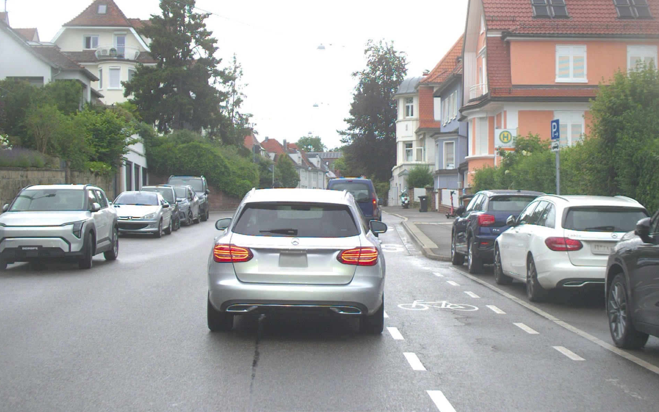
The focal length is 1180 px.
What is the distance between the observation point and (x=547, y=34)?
54530 mm

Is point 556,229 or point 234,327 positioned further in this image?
point 556,229

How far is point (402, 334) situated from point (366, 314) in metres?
1.56

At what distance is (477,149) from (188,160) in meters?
17.0

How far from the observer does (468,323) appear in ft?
43.9

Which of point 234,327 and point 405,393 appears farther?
point 234,327

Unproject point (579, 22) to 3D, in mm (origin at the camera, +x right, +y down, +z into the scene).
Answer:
(11811, -8600, 55827)

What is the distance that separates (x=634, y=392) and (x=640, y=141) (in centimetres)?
1584

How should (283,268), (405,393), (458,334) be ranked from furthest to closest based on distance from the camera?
(458,334) → (283,268) → (405,393)

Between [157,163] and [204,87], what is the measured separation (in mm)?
8805

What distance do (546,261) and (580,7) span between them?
4330cm

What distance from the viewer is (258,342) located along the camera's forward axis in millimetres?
11070

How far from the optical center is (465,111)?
238ft

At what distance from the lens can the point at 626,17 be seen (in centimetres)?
5620

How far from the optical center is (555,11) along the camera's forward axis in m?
56.2

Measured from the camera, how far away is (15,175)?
34026 millimetres

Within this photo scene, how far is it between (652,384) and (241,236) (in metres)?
3.91

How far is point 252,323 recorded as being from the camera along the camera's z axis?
10.7 metres

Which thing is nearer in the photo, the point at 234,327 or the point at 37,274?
the point at 234,327

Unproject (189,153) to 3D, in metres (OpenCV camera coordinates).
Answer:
(-7.86, -2.94, 66.38)

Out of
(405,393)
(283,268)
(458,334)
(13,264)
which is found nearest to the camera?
(405,393)

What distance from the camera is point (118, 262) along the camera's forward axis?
2343cm

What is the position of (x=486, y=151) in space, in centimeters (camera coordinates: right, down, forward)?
(775, -265, 5833)
